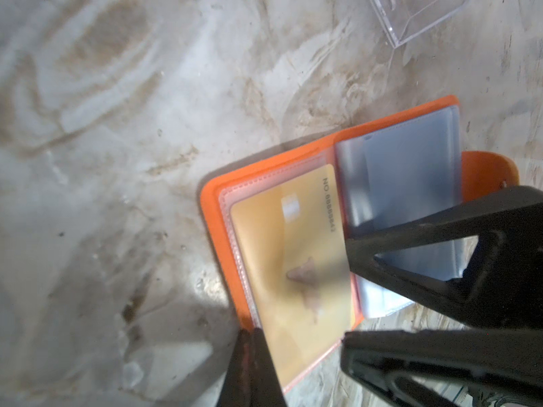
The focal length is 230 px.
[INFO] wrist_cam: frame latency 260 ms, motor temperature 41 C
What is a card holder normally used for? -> Carrying and protecting cards
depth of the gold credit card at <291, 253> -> 98 millimeters
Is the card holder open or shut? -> Open
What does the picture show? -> Black gripper fingers are at an open orange card holder with a gold card in it, on a stained, pale surface.
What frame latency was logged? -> The logged frame latency was 260 ms.
